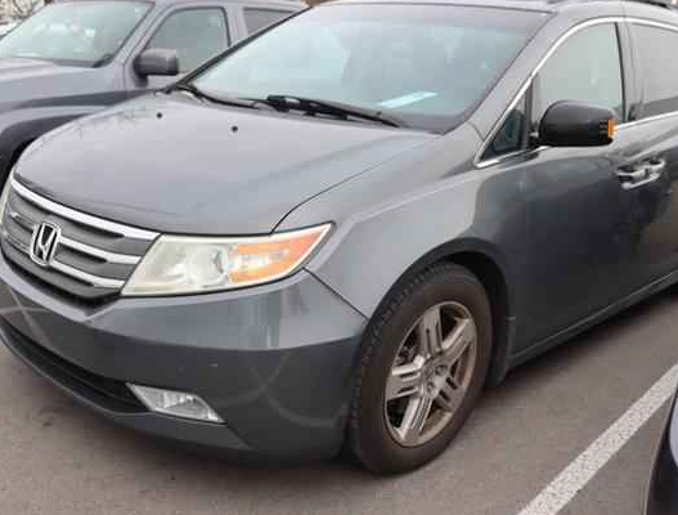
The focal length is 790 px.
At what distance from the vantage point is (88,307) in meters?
2.45

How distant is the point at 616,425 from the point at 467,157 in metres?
1.39

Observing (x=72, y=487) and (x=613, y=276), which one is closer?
(x=72, y=487)

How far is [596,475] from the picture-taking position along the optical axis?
296 centimetres

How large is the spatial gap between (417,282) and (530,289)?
2.35ft

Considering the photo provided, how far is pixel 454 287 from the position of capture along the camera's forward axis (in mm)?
2748

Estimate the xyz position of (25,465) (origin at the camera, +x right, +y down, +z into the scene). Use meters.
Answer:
(-1.09, 0.72, 2.75)

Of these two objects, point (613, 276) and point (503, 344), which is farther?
point (613, 276)

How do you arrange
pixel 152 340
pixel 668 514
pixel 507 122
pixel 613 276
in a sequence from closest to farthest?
pixel 668 514
pixel 152 340
pixel 507 122
pixel 613 276

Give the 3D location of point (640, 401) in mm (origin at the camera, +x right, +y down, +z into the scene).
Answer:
(1363, 649, 3591)

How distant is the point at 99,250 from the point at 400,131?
45.6 inches

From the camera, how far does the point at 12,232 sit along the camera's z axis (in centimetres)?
287

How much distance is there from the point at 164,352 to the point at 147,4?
4.15 meters

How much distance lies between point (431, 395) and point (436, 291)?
16.7 inches

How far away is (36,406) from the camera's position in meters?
3.13

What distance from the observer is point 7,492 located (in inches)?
102

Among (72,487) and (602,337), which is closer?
(72,487)

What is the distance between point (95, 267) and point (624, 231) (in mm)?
2393

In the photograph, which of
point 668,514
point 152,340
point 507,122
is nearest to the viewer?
point 668,514

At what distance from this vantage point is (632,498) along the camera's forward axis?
2.83 m

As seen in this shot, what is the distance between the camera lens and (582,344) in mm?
4154

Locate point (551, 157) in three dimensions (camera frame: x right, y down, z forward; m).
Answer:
(0.85, -0.40, 3.16)

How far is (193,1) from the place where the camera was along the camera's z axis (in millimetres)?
5978
